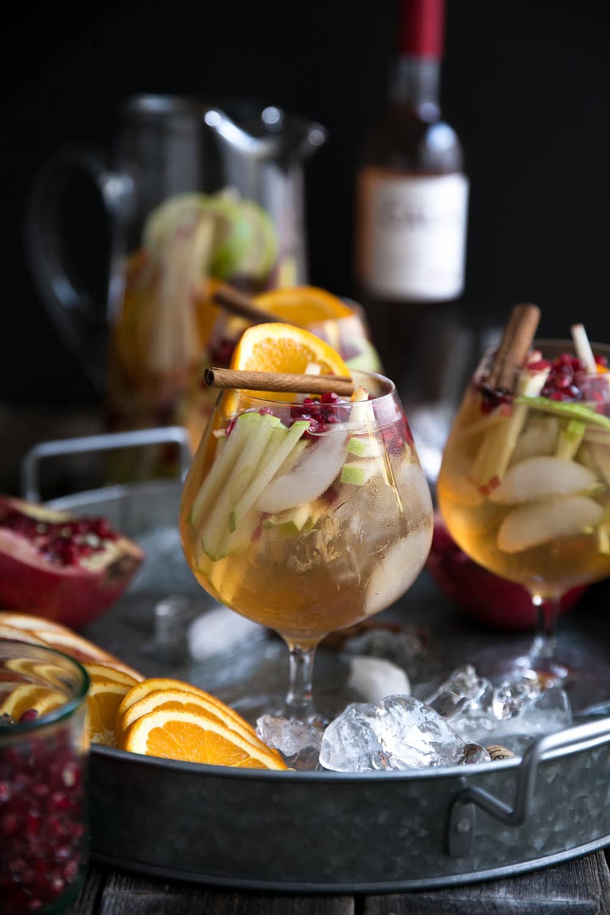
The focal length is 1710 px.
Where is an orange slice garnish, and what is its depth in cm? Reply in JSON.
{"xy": [197, 741], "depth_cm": 68.3}
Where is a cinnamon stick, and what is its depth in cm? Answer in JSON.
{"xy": [276, 382], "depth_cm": 69.4}
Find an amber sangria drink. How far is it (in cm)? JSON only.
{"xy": [306, 509], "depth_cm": 68.5}
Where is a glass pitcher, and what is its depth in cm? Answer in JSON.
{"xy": [172, 241], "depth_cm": 109.4}
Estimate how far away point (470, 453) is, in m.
0.78
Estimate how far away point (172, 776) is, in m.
0.65
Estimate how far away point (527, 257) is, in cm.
139.0
